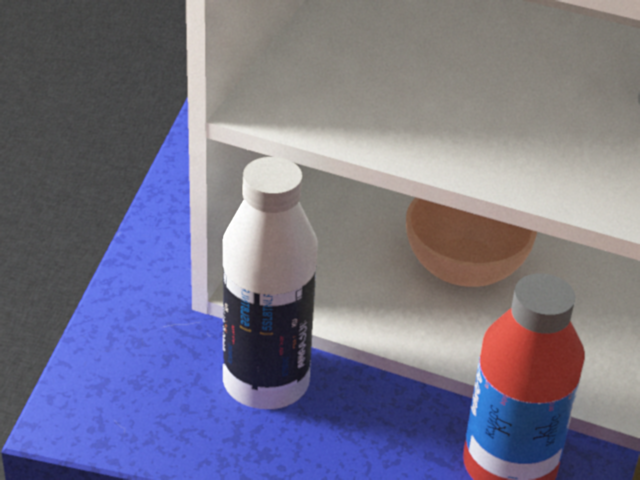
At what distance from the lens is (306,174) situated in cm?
94.6

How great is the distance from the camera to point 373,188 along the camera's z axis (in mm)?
937

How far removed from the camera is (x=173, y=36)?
248.4 centimetres

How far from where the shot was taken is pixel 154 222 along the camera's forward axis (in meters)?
0.92

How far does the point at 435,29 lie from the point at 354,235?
145 mm

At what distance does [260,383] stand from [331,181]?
0.665 feet

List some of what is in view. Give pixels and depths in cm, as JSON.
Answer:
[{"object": "bottle", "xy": [525, 385], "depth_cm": 70.0}]

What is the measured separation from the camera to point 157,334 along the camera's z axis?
2.749ft

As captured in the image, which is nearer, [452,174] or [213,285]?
[452,174]

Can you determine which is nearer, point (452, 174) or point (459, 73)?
point (452, 174)

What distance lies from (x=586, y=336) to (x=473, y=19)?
204 millimetres

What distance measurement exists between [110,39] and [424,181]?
181.9 cm

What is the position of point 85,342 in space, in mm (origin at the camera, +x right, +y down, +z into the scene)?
(-139, 61, 830)

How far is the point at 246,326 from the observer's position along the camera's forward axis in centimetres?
75.7

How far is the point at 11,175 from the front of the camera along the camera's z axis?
216.5 centimetres

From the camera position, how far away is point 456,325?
84.1cm

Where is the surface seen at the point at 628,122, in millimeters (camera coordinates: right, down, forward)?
(172, -65, 778)

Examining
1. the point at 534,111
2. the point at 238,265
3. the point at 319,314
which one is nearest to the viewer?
the point at 238,265
